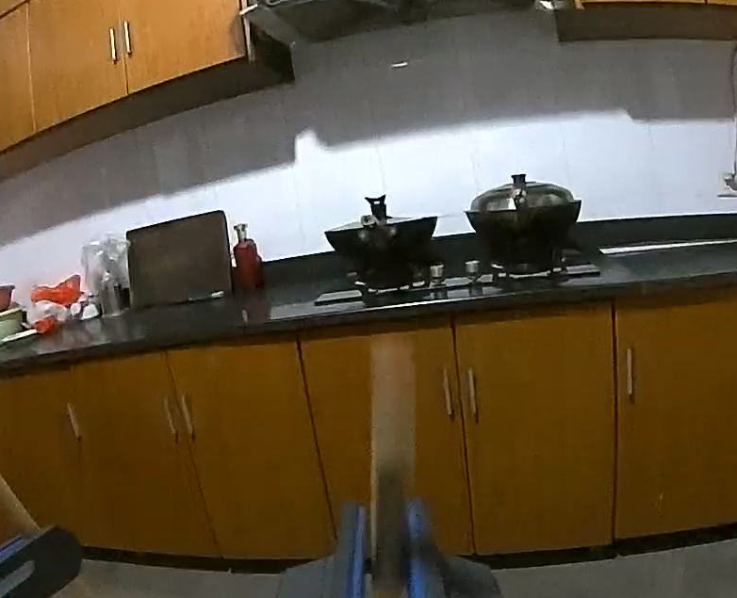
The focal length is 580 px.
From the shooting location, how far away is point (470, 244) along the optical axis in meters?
1.80

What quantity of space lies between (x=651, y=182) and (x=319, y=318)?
1.16 metres

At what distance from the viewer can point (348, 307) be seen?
141.5cm

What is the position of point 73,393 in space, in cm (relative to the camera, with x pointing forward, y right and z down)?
(157.7, -89.4, 26.1)

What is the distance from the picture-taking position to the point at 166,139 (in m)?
2.00

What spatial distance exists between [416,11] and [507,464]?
4.434 feet

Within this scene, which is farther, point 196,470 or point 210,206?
point 210,206

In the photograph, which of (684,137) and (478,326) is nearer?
(478,326)

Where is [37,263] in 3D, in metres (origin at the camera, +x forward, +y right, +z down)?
(2.199, -1.417, -0.194)

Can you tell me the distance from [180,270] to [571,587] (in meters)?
1.62

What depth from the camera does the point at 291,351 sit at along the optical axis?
1.41 meters

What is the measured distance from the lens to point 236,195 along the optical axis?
1.97 m

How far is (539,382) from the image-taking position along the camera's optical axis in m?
1.31

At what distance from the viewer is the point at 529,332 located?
50.99 inches

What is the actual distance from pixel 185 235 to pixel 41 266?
0.77 m

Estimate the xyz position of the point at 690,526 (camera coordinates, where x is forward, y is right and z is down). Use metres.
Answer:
(1.301, 0.876, 0.592)

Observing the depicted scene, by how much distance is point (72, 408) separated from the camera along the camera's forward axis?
1589 mm

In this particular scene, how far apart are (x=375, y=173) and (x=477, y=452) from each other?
962 mm

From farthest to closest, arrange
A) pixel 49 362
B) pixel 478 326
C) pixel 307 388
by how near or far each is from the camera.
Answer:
pixel 49 362 → pixel 307 388 → pixel 478 326

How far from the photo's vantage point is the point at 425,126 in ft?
5.95

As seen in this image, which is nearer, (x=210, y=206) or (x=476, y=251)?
(x=476, y=251)

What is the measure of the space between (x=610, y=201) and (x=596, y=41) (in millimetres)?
537

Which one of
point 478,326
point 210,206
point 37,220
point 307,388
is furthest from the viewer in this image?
point 37,220
